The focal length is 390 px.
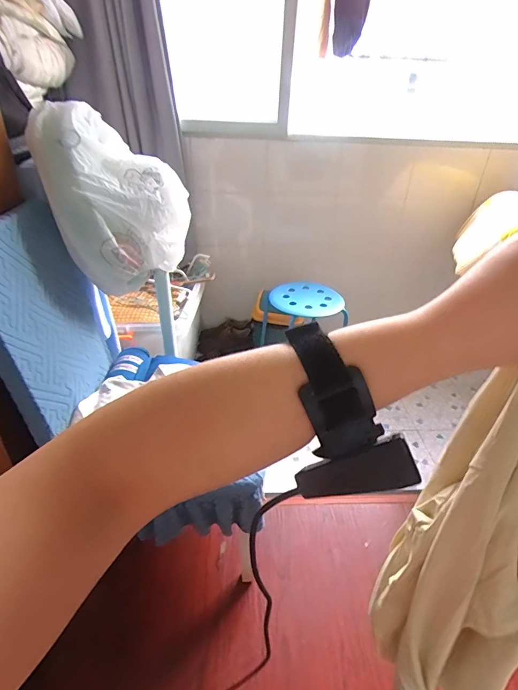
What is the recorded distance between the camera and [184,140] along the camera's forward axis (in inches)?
62.27

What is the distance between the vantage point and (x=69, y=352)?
0.847 meters

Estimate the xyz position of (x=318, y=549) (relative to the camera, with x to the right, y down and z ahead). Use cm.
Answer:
(18.6, 64.2, 123.6)

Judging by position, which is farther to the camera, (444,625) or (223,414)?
(444,625)

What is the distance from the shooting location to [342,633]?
1.022m

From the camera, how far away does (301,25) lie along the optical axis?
1.424 metres

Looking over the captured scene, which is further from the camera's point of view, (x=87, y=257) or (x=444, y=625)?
(x=87, y=257)

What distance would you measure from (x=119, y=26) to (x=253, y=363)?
1466 millimetres

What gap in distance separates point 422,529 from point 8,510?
13.37 inches

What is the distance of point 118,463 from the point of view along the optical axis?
0.658 feet

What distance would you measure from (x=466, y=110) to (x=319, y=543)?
6.600ft

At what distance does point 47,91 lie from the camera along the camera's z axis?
3.891 ft

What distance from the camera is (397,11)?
170.7 cm

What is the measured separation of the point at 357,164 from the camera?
2.146 m

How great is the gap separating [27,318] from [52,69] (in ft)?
2.755

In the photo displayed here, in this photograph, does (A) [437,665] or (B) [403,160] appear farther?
(B) [403,160]

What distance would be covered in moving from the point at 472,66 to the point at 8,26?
1.878m

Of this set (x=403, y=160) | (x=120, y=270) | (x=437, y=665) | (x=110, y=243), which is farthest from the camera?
(x=403, y=160)

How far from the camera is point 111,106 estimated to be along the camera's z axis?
52.90 inches

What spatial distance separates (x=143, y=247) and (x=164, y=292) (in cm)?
18.2

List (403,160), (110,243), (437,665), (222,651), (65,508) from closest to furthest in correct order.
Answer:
(65,508)
(437,665)
(110,243)
(222,651)
(403,160)

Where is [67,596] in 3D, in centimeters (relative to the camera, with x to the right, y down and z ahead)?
(-9.2, 12.1, 18.9)

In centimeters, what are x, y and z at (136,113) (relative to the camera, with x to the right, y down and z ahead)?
(-44.3, -84.1, 142.5)
